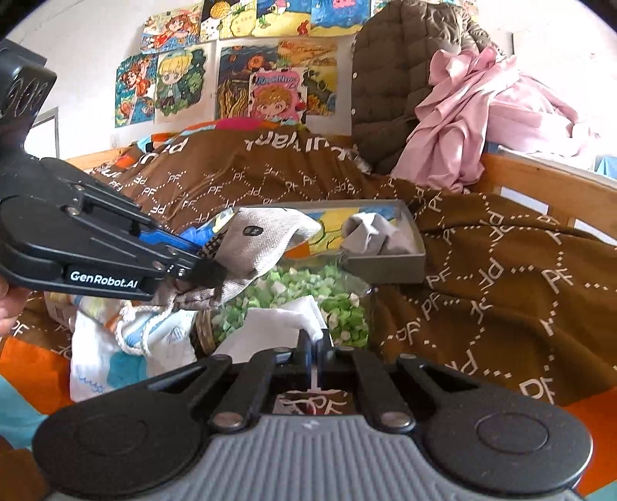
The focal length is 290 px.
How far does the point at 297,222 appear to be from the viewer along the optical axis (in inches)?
6.97

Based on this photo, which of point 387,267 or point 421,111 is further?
point 421,111

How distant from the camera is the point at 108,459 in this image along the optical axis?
0.111 feet

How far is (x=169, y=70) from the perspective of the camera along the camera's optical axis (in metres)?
0.993

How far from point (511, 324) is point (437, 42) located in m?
0.784

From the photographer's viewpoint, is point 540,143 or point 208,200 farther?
point 208,200

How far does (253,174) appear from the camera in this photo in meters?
0.679

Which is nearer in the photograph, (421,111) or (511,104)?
(511,104)

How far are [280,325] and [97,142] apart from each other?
164.7 cm

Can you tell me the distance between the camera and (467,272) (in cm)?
28.4

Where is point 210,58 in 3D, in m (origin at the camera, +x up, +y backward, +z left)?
(0.959, -0.991, 0.467)

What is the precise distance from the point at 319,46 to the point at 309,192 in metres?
0.893

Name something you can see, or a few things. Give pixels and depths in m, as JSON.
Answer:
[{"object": "brown quilted jacket", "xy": [390, 69], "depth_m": 0.711}, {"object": "white-and-blue printed cloth", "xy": [115, 355], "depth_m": 0.198}, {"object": "pink garment", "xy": [482, 115], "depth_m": 0.428}]

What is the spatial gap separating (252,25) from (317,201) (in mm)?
1077

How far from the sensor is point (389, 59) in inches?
27.49

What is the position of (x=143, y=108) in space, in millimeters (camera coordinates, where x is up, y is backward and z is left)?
(781, -1064, 831)

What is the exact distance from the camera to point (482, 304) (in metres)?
0.222

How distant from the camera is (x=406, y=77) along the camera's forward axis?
67.9 cm
